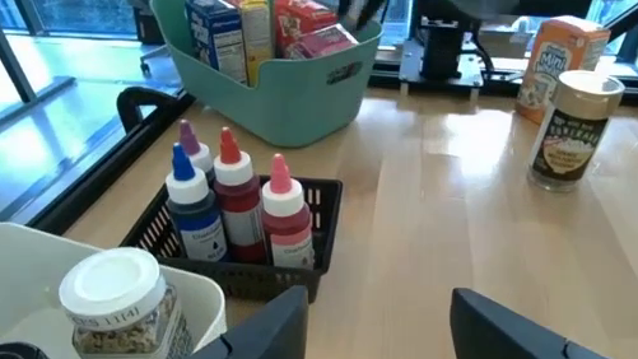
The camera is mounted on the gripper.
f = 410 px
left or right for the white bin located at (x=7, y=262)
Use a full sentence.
For alignment with the white bin located at (x=7, y=262), the direction of travel is left.
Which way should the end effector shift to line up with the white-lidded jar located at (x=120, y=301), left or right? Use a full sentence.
To line up with the white-lidded jar located at (x=120, y=301), the gripper must shift left.
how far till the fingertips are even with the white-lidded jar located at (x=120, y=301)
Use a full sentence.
To be level with the white-lidded jar located at (x=120, y=301), the gripper must still advance 6.6cm.
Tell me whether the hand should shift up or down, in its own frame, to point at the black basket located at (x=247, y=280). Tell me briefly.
Move down.
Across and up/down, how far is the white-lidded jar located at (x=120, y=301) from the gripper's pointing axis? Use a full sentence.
It's 10.9cm to the left and 3.6cm down in the gripper's frame.
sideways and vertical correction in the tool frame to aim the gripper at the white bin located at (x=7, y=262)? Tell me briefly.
Go 24.2cm to the left and 6.0cm down.
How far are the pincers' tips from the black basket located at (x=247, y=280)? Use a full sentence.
From the fingertips, the distance to the black basket located at (x=247, y=280) comes to 21.0cm.
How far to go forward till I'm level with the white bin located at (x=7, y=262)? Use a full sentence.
Along the tool axis, the white bin located at (x=7, y=262) sits beyond the tool tip by 16.1cm.
